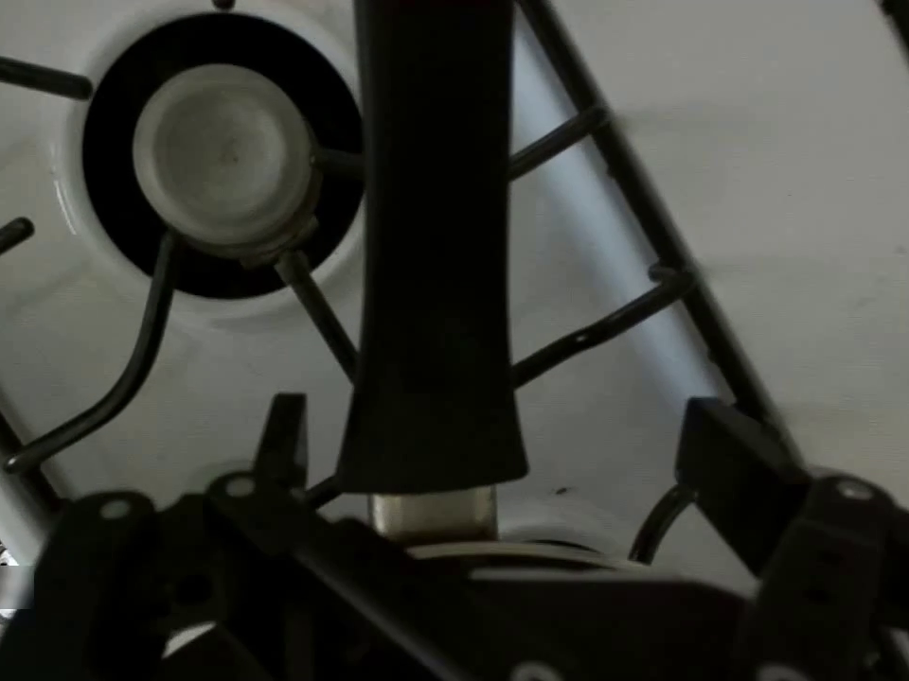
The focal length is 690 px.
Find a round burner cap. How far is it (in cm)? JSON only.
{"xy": [222, 129], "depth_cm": 23.9}
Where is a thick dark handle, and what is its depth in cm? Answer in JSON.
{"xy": [432, 428], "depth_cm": 16.3}
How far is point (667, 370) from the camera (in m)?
0.27
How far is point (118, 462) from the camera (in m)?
0.26
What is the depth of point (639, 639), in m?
0.09
